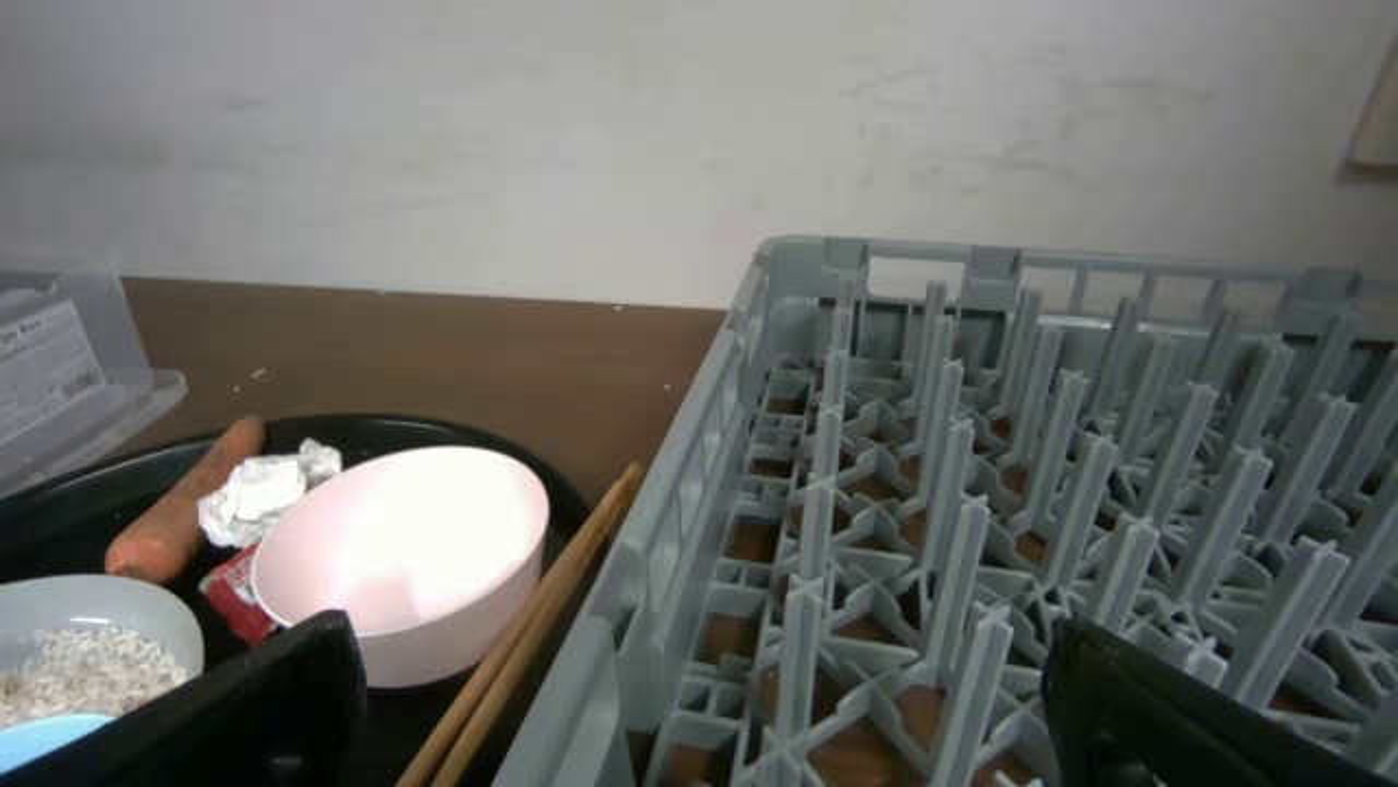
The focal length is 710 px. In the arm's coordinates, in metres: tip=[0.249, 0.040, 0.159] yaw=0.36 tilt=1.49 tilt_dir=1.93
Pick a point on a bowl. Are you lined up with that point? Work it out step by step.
Bowl: at (405, 556)
Where the gripper would land, going straight down: below the image
Error right in the image: about -0.145 m
Error up in the image: about 0.196 m
Image right, in the arm's axes = (cos(yaw), sin(yaw)) = (cos(0.36), sin(0.36)) = (0.936, 0.352)
Image up, in the arm's axes = (-sin(yaw), cos(yaw)) = (-0.352, 0.936)
Move = error right * image right + error up * image up = -0.145 * (0.936, 0.352) + 0.196 * (-0.352, 0.936) = (-0.205, 0.132) m
New position = tip + move = (0.249, 0.040) + (-0.205, 0.132) = (0.044, 0.172) m
Length of the move = sqrt((-0.205)^2 + 0.132^2) = 0.244 m
Lined up (within 0.02 m)? 0.244 >= 0.02, so no
